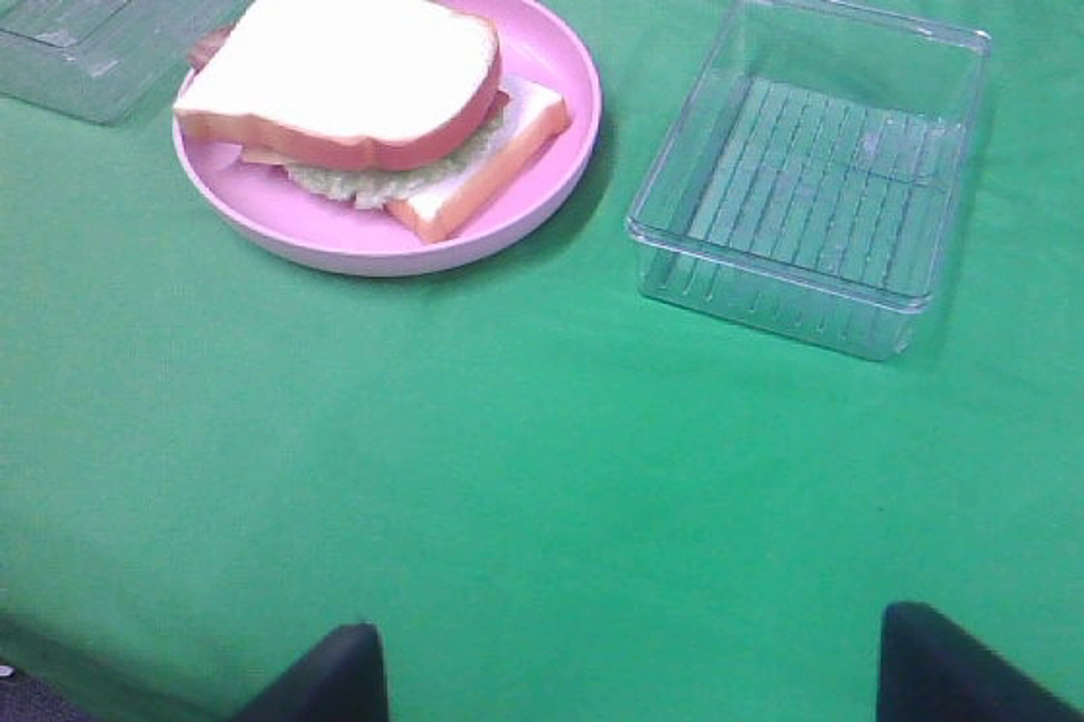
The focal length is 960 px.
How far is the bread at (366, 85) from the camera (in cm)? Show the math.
Physical size ≈ 13.9 cm
Endpoints: (190, 85), (496, 85)
Size in pixels = 496 - 190 = 306 px
Depth = focal length * physical size / size in pixels = 960 * 13.9 / 306 = 43.6 cm
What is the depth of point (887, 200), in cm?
48.7
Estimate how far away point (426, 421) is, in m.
0.409
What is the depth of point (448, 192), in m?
0.453
